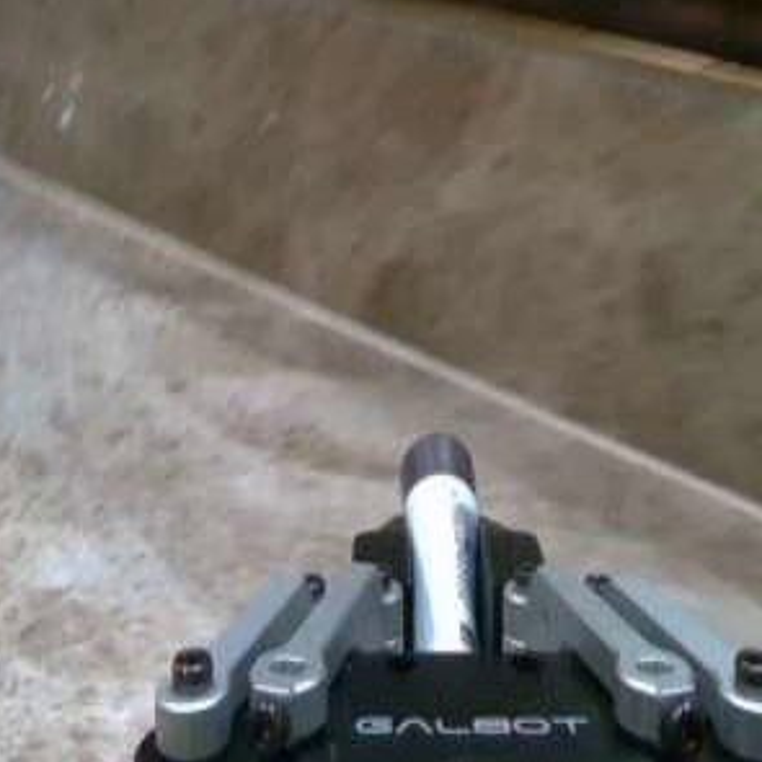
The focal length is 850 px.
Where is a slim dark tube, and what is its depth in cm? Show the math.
Position in the image: (440, 556)
Edge pixels: (405, 546), (480, 541)
Size in the image = √((480 − 405)² + (546 − 541)²) = 75 px
Real size ≈ 1.7 cm
Distance from the camera = focal length × real size ÷ size in the image = 850 × 1.7 ÷ 75 = 19.3 cm
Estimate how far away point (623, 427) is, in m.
0.370
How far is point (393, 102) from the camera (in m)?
0.402
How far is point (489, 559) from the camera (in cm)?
19.0
